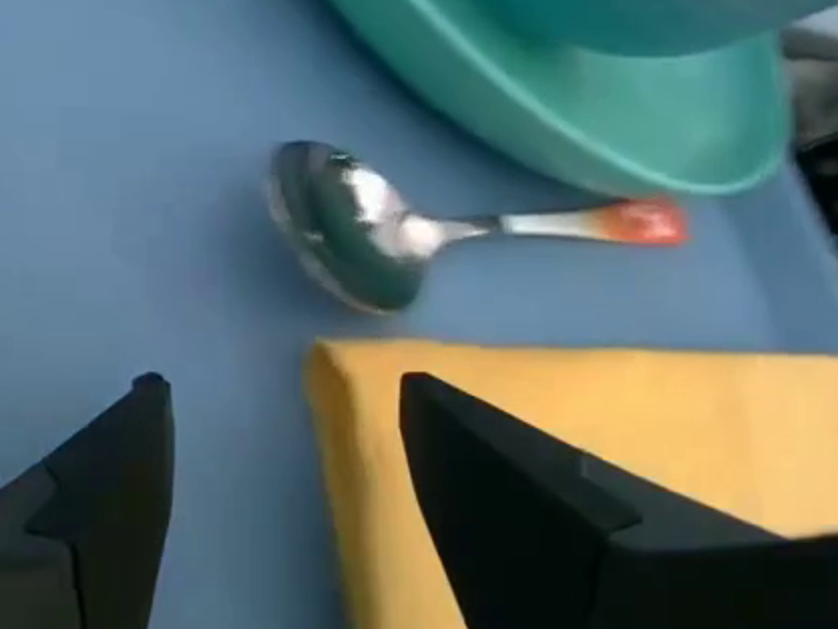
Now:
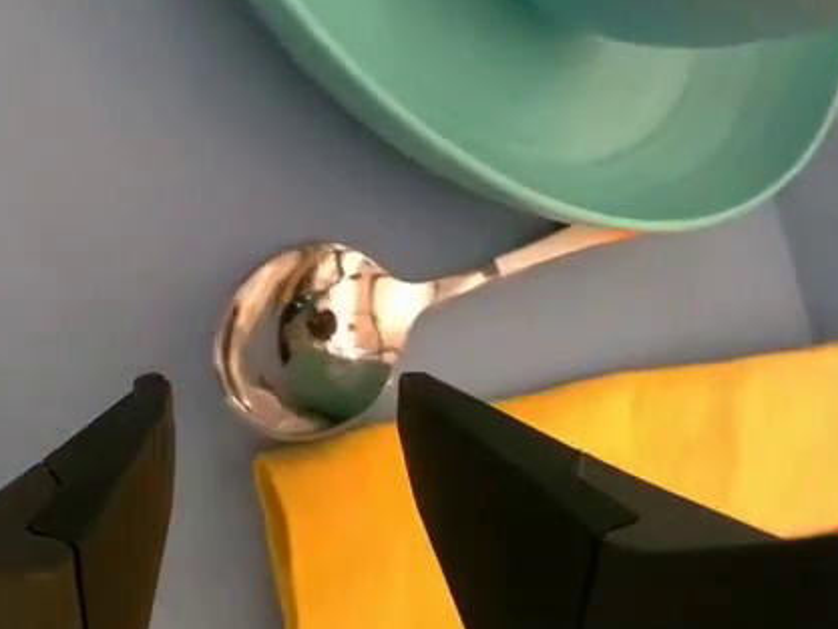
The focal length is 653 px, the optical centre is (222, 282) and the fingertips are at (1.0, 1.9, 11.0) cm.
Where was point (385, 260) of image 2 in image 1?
[408, 195]
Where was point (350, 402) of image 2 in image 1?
[394, 293]
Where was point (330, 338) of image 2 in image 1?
[372, 234]
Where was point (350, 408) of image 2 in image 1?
[395, 298]
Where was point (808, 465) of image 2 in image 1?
[807, 454]
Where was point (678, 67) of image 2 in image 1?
[637, 80]
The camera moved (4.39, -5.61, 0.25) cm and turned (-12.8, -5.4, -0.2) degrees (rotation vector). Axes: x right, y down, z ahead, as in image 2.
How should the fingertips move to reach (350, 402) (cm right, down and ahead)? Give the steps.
In image 1: (394, 293)
Lens distortion: small
Without the rotation = (394, 293) rotated by (12.8, 5.4, 0.2) degrees = (467, 144)
Disparity in y = 144 - 402 = -258 px
Pixels from centre = 144 - 282 = -138 px
Depth = (focal length * move down - pixels from centre * move ahead) / disparity = (653 * (-5.61) - (-138) * 0.25) / (-258) = (-3663.33 - (-34.5)) / (-258) = -3628.83 / (-258) = 14.1 cm
Right of the camera = (x - centre x) * depth / focal length = (350 - 222) * 14.1 / 653 = 2.8 cm
Down from the camera = (y - centre y) * depth / focal length = (402 - 282) * 14.1 / 653 = 2.6 cm
From the fingertips = (right, down, depth) - fingertips = (2.8, 2.6, 14.1) - (1.0, 1.9, 11.0) = (1.8, 0.7, 3.1) cm
Between the fingers? no
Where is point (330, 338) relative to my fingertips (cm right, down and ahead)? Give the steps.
In image 1: (372, 234)
Lens distortion: small
Without the rotation = (372, 234) rotated by (12.8, 5.4, 0.2) degrees = (447, 79)
Disparity in y = 79 - 338 = -259 px
Pixels from centre = 79 - 282 = -203 px
Depth = (focal length * move down - pixels from centre * move ahead) / disparity = (653 * (-5.61) - (-203) * 0.25) / (-259) = (-3663.33 - (-50.75)) / (-259) = -3612.58 / (-259) = 13.9 cm
Right of the camera = (x - centre x) * depth / focal length = (330 - 222) * 13.9 / 653 = 2.3 cm
Down from the camera = (y - centre y) * depth / focal length = (338 - 282) * 13.9 / 653 = 1.2 cm
From the fingertips = (right, down, depth) - fingertips = (2.3, 1.2, 13.9) - (1.0, 1.9, 11.0) = (1.3, -0.7, 2.9) cm
Between the fingers? no
